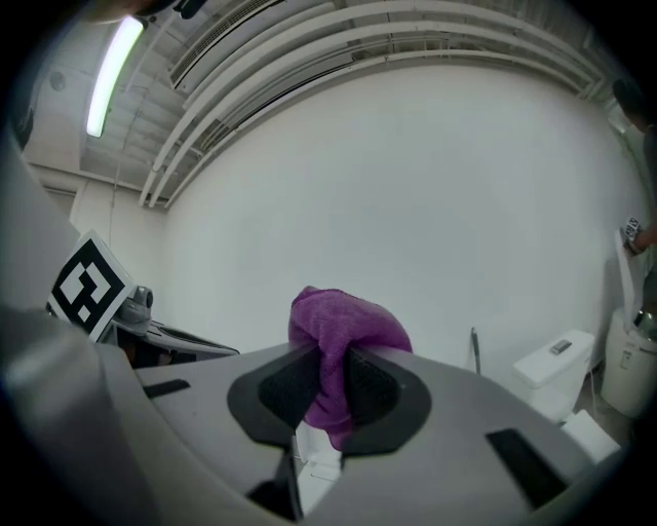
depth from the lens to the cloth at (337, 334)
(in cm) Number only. 9.1
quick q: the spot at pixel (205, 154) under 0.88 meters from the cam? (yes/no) no
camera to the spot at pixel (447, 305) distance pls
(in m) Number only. 0.554
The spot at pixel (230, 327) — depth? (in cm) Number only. 100.5
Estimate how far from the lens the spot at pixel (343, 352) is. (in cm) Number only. 8.9
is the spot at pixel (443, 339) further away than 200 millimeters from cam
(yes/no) yes
